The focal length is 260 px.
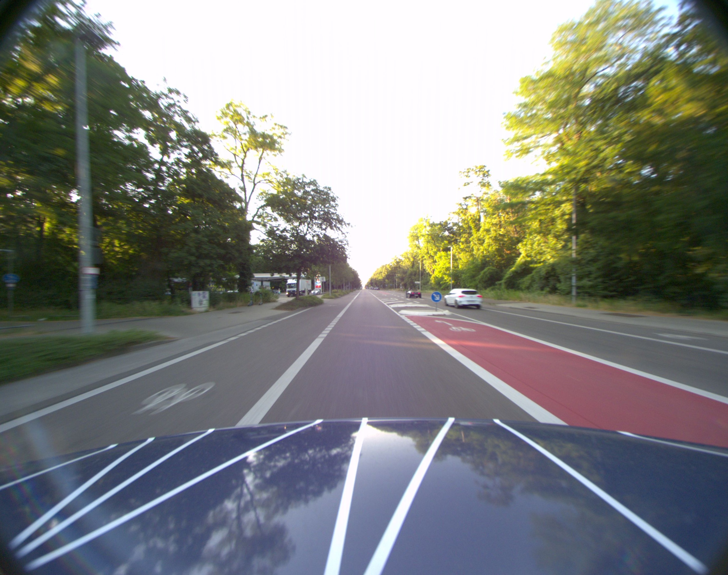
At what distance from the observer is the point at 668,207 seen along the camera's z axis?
8.68 meters

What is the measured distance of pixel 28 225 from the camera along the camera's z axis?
22223 mm

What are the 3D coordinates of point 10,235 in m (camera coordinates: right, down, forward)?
(-30.73, -4.78, 22.16)

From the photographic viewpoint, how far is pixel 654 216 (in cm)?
949

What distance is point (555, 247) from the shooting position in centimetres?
2516

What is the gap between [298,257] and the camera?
2064 centimetres

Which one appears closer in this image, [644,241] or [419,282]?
[644,241]

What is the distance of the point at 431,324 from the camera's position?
10843mm

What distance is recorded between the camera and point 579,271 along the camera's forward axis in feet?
54.2

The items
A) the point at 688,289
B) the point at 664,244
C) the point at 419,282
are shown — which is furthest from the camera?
the point at 419,282

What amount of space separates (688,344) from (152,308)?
23621 mm

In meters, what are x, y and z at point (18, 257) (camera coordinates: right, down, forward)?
(-35.06, -3.38, 25.83)

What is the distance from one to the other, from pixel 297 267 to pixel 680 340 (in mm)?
19418

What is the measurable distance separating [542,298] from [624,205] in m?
10.7

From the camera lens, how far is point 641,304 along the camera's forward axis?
14.6m

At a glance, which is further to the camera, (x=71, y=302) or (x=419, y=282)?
(x=419, y=282)

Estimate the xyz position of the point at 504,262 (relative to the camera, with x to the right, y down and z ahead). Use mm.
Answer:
(19280, -3922, 35423)

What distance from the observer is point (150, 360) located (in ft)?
21.9

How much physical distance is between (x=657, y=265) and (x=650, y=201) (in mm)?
7842

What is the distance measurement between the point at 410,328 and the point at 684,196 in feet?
32.3

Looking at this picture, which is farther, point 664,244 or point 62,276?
point 62,276

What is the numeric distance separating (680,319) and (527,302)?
38.2 feet

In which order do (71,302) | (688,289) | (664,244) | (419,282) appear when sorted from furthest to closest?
(419,282) → (71,302) → (688,289) → (664,244)
